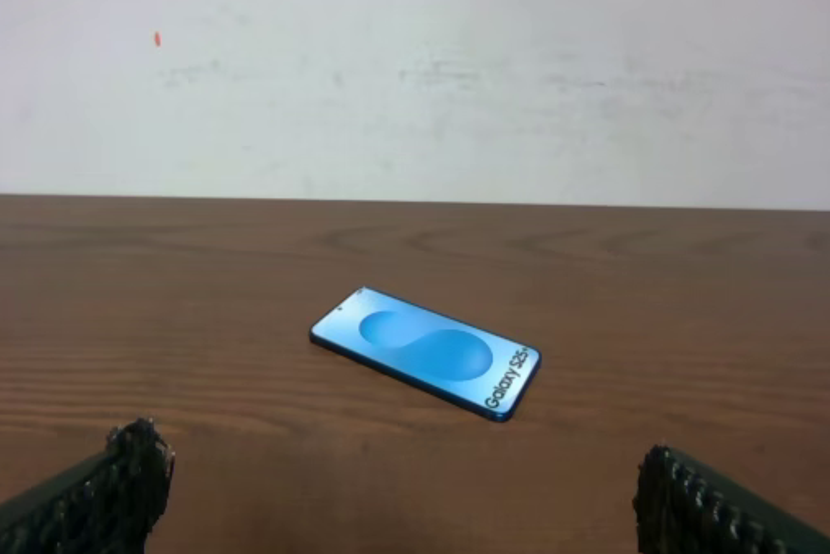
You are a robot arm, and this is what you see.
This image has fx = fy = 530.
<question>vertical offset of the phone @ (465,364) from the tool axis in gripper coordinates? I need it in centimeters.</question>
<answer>down 14.2</answer>
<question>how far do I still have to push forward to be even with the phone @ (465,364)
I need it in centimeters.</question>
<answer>23.8</answer>
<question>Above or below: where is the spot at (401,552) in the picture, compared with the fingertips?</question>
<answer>below</answer>
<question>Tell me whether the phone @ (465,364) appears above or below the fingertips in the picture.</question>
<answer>above</answer>
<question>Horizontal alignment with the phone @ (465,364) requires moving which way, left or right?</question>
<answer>right</answer>
